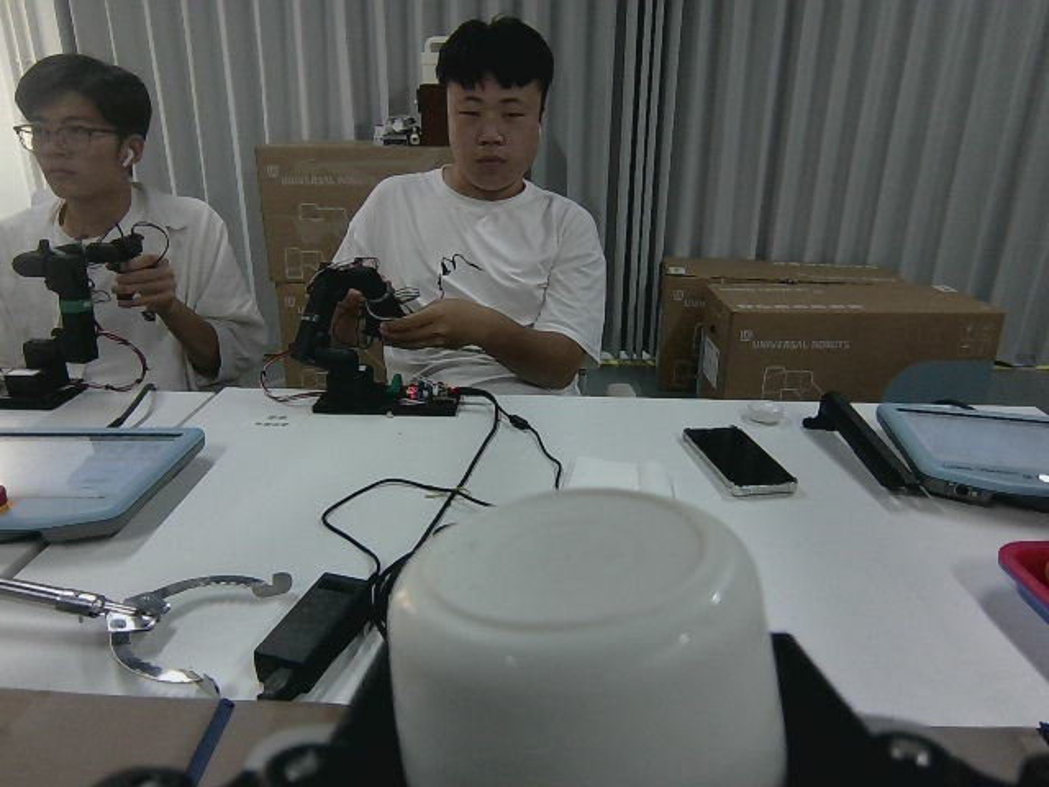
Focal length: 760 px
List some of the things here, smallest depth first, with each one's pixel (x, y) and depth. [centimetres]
- cardboard box: [48, 738]; 43.0 cm
- black power adapter: [326, 618]; 60.1 cm
- white tissue: [585, 471]; 89.0 cm
- smartphone: [740, 461]; 90.4 cm
- black plastic bar: [836, 413]; 98.2 cm
- eyeglasses: [72, 138]; 126.1 cm
- cardboard box: [851, 340]; 252.5 cm
- cardboard box: [310, 192]; 271.1 cm
- cardboard box: [682, 281]; 295.1 cm

